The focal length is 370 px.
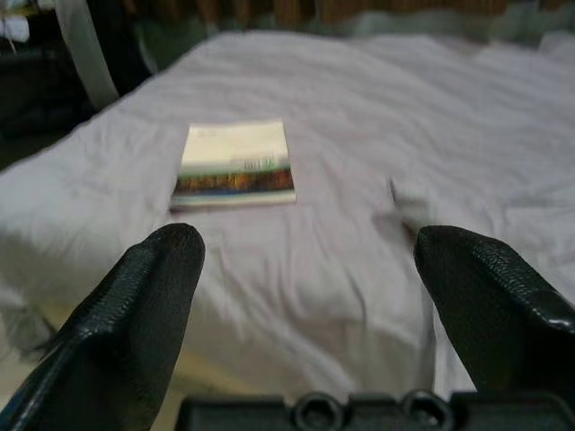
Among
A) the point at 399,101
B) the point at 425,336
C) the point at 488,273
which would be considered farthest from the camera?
the point at 399,101

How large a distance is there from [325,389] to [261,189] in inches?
12.15

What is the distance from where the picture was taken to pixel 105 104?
3.291 feet

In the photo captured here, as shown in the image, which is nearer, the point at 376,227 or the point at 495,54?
the point at 376,227

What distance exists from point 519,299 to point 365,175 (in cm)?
55.1

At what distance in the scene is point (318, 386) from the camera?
464mm

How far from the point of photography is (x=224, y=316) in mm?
479

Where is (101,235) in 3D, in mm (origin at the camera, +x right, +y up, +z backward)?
(-282, -32, -541)

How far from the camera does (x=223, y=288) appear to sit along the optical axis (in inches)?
19.01

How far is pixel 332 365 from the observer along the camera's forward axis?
1.519ft

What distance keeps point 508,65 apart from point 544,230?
2.096 ft

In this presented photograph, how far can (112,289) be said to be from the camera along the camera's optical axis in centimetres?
6.5

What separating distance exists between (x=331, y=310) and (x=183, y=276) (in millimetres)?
385

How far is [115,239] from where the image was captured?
1.755ft

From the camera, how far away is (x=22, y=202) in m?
0.605

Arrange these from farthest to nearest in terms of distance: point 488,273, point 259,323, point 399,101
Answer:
point 399,101 > point 259,323 > point 488,273

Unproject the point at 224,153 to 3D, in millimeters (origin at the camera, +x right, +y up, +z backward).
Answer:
(-122, 117, -687)

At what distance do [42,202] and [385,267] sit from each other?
1.838 feet

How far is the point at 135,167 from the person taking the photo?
0.666 metres

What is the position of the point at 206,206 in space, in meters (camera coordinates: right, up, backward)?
(-0.129, 0.013, -0.569)

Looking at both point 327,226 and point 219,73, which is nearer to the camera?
point 327,226

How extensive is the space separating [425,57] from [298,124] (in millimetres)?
476

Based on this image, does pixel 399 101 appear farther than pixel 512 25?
No
